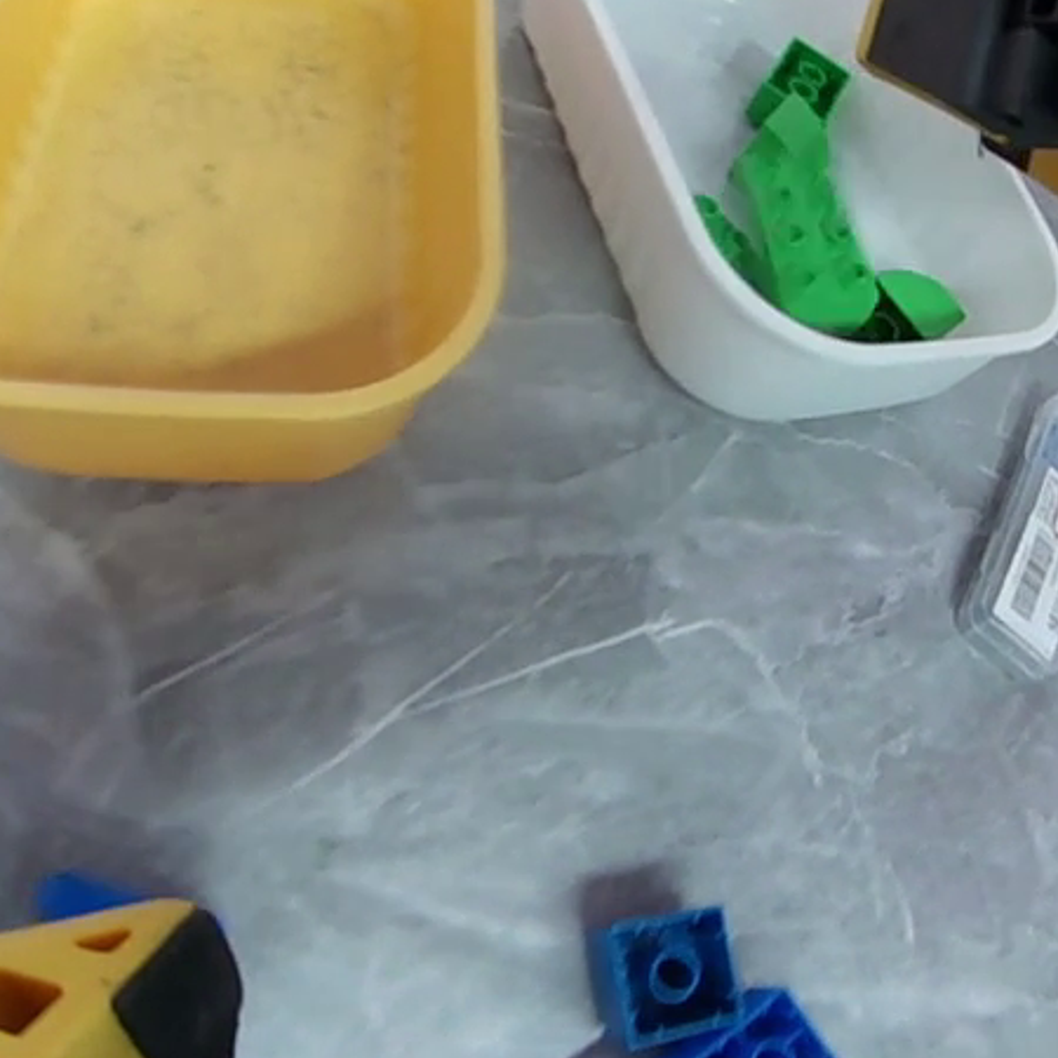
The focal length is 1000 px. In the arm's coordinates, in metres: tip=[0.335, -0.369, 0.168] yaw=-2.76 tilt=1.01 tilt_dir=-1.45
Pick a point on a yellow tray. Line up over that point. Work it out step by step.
Yellow tray: pixel (193, 168)
Going straight down, the gripper lands at: (415, 953)
Error right in the picture ≈ -0.101 m
Error up in the picture ≈ 0.223 m
Picture right, in the arm's axes = (cos(yaw), sin(yaw)) = (cos(-2.76), sin(-2.76)) = (-0.928, -0.372)
Picture up, in the arm's axes = (-sin(yaw), cos(yaw)) = (0.372, -0.928)
Move = error right * picture right + error up * picture up = -0.101 * (-0.928, -0.372) + 0.223 * (0.372, -0.928) = (0.177, -0.169) m
Goal = tip + move = (0.335, -0.369) + (0.177, -0.169) = (0.512, -0.538) m
Length of the move = sqrt(0.177^2 + (-0.169)^2) = 0.245 m
Lined up before moving (within 0.02 m)? 0.245 >= 0.02, so no
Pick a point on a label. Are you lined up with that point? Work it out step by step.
Label: pixel (1040, 532)
Going straight down, the gripper lands at: (415, 953)
Error right in the picture ≈ 0.207 m
Error up in the picture ≈ 0.143 m
Picture right, in the arm's axes = (cos(yaw), sin(yaw)) = (cos(-2.76), sin(-2.76)) = (-0.928, -0.372)
Picture up, in the arm's axes = (-sin(yaw), cos(yaw)) = (0.372, -0.928)
Move = error right * picture right + error up * picture up = 0.207 * (-0.928, -0.372) + 0.143 * (0.372, -0.928) = (-0.139, -0.210) m
Goal = tip + move = (0.335, -0.369) + (-0.139, -0.210) = (0.196, -0.579) m
Length of the move = sqrt((-0.139)^2 + (-0.210)^2) = 0.252 m
Lined up (within 0.02 m)? 0.252 >= 0.02, so no
